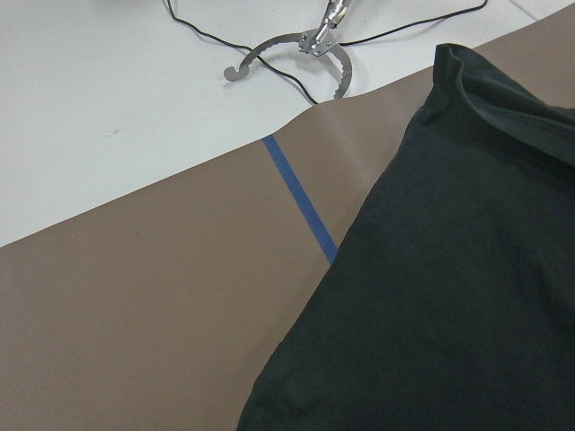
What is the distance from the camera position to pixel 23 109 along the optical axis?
22.91 inches

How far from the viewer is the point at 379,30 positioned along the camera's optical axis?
1.874 feet

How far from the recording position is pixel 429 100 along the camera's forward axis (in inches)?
13.63

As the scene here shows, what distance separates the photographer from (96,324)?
0.980ft

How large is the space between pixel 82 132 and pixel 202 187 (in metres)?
0.294

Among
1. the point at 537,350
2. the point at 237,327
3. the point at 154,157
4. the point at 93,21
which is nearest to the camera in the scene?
the point at 537,350

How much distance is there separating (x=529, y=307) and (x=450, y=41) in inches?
16.26

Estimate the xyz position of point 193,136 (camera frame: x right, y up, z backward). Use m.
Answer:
(-0.117, 0.100, -0.517)

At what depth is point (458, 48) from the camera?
1.145 ft

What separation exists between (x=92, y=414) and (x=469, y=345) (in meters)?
0.241

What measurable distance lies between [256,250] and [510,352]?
0.580ft

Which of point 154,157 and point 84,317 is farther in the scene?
point 154,157

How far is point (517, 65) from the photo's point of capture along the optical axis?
0.372 metres

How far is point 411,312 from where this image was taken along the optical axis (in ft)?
0.857

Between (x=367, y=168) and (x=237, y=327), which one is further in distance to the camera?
(x=367, y=168)

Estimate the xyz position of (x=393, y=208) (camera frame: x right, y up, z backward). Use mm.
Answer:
(76, 7, -301)

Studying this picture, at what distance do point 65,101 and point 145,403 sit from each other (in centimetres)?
47.1

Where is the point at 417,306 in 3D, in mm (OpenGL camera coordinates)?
(81, -56, -263)

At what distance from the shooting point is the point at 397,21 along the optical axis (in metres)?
0.577

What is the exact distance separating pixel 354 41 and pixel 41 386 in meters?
0.522

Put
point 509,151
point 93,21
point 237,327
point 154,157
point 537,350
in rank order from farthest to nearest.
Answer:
1. point 93,21
2. point 154,157
3. point 509,151
4. point 237,327
5. point 537,350

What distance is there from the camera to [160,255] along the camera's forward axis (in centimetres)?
31.9

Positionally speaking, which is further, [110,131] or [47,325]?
[110,131]
